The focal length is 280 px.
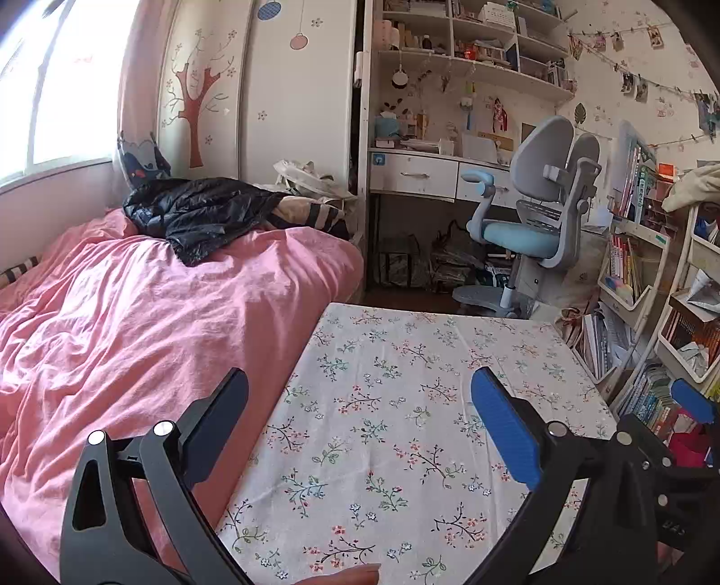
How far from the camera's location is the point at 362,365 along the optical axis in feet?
1.30

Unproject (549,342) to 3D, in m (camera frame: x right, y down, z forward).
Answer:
(0.375, 0.097, 0.445)

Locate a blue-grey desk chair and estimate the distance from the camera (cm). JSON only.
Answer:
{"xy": [536, 216], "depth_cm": 75.2}

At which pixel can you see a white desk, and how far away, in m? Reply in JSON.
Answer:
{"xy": [414, 173], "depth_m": 1.171}

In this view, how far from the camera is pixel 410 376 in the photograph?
1.254ft

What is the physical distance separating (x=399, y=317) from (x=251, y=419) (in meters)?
0.33

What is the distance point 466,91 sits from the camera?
127.2cm

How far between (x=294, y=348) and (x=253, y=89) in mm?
1329

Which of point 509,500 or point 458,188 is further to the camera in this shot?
point 458,188

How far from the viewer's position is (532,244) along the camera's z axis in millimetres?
752

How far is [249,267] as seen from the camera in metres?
0.58

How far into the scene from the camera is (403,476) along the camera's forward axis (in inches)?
9.29

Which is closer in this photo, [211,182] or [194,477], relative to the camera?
[194,477]

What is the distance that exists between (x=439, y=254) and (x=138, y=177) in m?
1.67

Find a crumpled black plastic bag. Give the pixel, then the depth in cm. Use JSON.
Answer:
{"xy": [198, 216], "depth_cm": 73.6}

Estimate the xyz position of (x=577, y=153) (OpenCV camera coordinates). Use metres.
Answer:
(0.705, -0.449, 0.595)

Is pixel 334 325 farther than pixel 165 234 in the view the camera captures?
No

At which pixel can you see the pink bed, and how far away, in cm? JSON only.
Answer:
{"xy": [135, 338], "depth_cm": 29.8}

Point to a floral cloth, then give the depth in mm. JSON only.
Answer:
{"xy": [405, 351], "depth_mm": 431}

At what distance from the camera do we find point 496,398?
0.300ft

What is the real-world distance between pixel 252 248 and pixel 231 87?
42.08 inches

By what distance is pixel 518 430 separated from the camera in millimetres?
72
